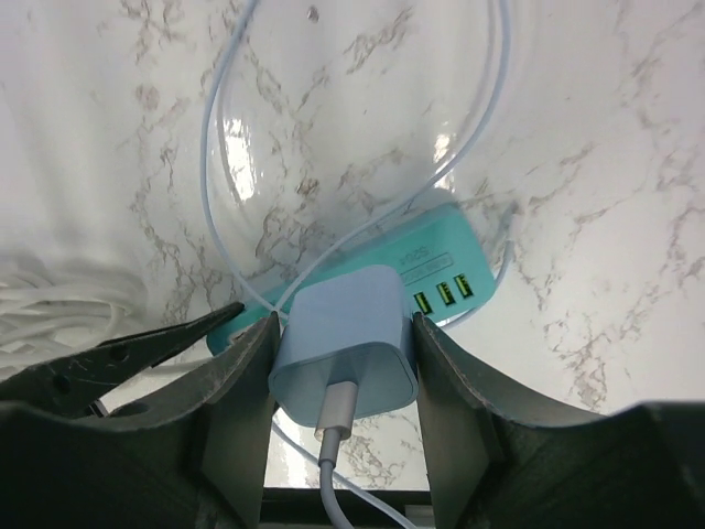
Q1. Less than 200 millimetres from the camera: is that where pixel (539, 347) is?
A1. no

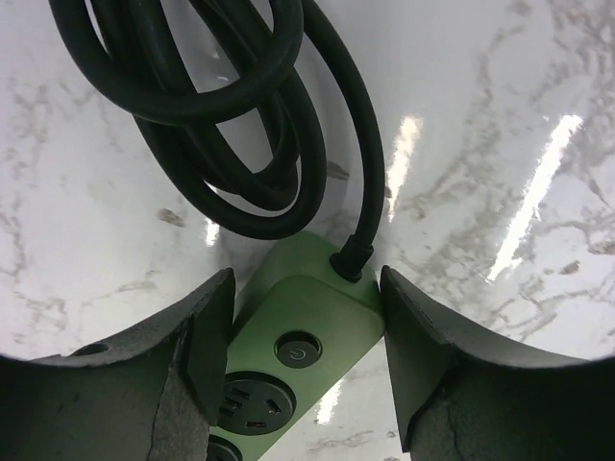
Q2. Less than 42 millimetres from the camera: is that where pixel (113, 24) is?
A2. no

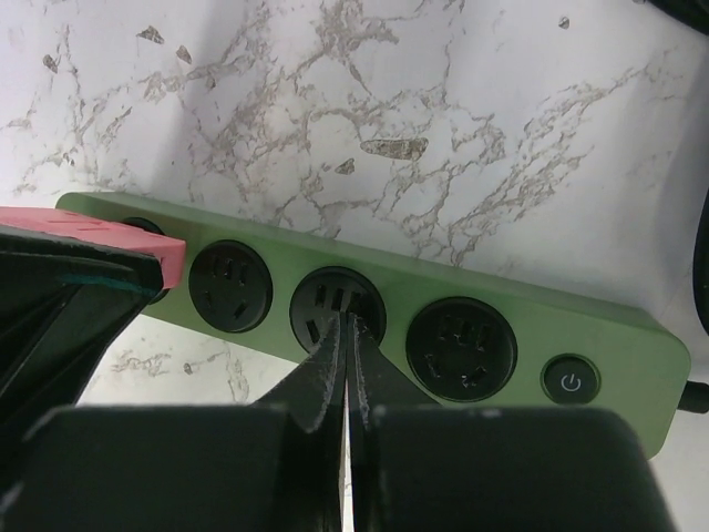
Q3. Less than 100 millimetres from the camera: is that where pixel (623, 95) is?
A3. no

